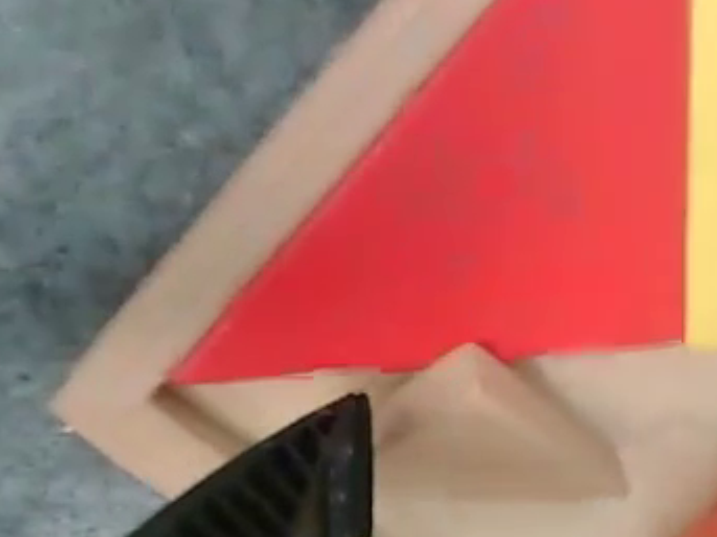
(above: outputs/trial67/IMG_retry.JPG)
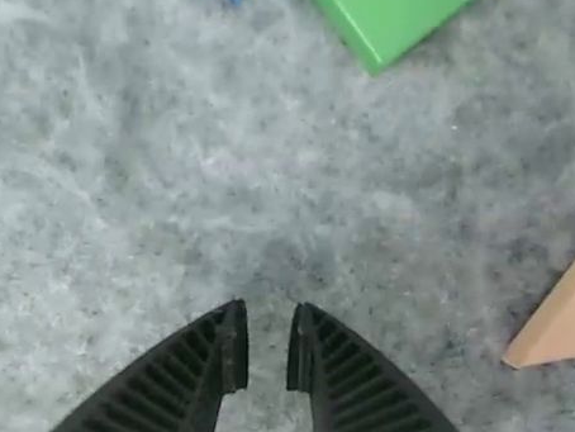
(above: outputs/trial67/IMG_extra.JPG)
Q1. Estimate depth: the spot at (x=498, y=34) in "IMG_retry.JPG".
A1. Somewhere near 11.4 cm.

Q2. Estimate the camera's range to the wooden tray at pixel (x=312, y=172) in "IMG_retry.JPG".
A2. The camera is 12.0 cm from the wooden tray at pixel (x=312, y=172) in "IMG_retry.JPG".

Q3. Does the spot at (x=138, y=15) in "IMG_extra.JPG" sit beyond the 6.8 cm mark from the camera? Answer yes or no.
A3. Yes

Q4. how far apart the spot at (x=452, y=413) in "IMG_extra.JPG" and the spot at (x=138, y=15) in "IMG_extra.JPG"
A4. roughly 12.1 cm

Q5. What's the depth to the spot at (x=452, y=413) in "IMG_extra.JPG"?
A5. Its depth is about 14.2 cm.

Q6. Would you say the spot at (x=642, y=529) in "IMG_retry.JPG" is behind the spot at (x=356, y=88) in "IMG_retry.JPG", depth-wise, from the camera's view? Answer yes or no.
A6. Yes

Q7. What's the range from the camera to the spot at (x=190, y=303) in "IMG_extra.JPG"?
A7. I'd say 13.4 cm.

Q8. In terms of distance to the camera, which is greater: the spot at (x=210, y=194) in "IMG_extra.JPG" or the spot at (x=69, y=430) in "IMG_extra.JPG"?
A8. The spot at (x=210, y=194) in "IMG_extra.JPG" is further away.

